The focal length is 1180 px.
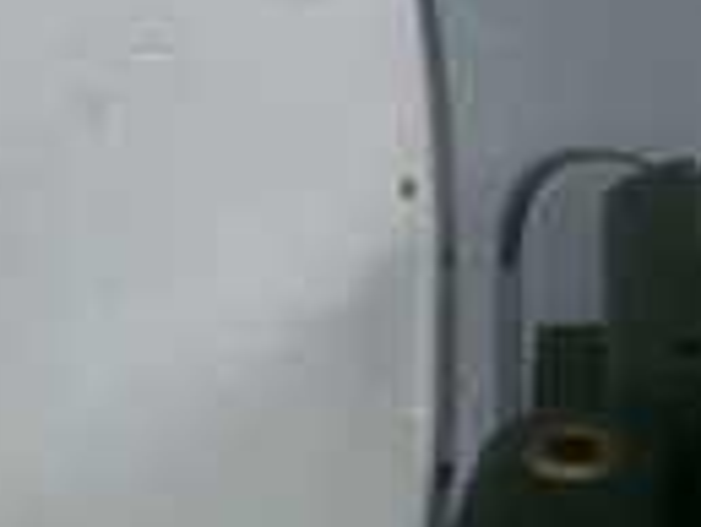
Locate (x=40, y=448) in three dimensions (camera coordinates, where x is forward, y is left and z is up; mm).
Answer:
(104, 24, -15)

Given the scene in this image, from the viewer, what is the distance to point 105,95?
115 millimetres

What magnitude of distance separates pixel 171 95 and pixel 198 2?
0.034 feet

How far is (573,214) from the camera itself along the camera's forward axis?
0.342 ft

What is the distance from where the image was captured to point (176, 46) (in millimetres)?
117

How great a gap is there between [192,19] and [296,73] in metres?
0.012

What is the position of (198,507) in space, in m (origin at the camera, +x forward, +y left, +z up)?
(0.100, 0.011, -0.019)

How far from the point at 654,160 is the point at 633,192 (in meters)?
0.012

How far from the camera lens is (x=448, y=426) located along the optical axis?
3.54 inches

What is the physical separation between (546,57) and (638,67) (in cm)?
1.0

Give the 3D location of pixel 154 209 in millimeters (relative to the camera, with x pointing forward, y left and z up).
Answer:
(111, 17, 5)

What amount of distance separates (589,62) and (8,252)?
0.189ft

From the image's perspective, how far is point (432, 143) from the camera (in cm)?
11.2

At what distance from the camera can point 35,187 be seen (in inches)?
4.41

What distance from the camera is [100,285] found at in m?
0.109

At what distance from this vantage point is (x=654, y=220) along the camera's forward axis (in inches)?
3.54

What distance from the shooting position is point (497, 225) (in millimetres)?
106

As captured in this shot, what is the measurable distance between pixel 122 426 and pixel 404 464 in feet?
0.081
